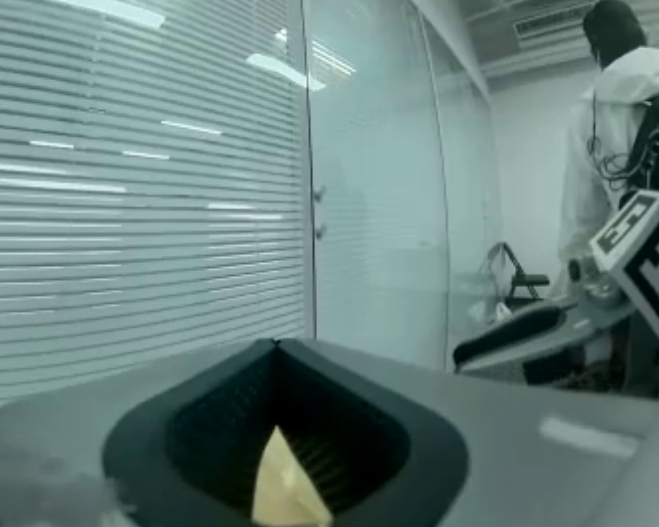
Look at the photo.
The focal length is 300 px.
3D distance between the spot at pixel [329, 168] and the spot at pixel [138, 44]: 58.9cm
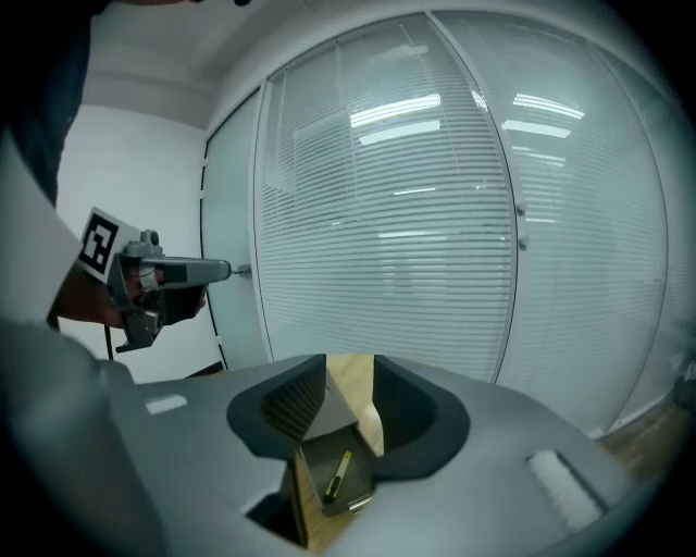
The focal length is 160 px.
3D distance between the spot at pixel [206, 252] and the spot at pixel [356, 321]: 151.9cm
